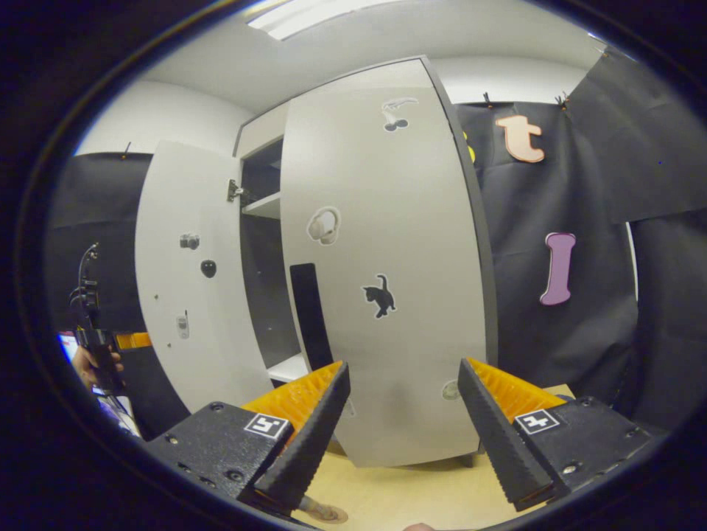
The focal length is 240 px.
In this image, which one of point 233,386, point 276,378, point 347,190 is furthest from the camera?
point 276,378

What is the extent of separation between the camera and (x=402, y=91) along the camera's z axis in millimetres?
304

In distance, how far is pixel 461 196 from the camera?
0.275 meters

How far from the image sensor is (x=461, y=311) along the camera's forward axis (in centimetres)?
27.8

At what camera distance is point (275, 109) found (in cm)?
49.6

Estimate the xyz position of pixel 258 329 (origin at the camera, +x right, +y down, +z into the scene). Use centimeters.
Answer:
(-29.1, 20.9, 64.6)

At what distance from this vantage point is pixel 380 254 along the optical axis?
31.9 cm

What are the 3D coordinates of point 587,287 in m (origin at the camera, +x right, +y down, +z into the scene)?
(0.838, 0.088, 0.542)

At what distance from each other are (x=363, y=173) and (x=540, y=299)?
0.779 m

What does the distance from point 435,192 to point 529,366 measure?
915 mm

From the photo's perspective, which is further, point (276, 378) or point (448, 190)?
point (276, 378)

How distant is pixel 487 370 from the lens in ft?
0.369

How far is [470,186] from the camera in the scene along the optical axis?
0.274 m

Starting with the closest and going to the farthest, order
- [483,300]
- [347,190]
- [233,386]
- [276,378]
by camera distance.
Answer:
[483,300] → [347,190] → [233,386] → [276,378]

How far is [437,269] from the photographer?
289 mm

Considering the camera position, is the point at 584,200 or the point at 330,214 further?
the point at 584,200

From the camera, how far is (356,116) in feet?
1.099

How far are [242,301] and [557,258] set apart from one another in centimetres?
102.9

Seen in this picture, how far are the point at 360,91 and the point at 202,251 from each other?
21.18 inches

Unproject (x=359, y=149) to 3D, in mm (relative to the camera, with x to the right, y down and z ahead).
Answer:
(2, -205, 330)

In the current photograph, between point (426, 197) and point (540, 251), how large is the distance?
0.643 metres

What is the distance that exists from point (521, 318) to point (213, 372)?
984 millimetres
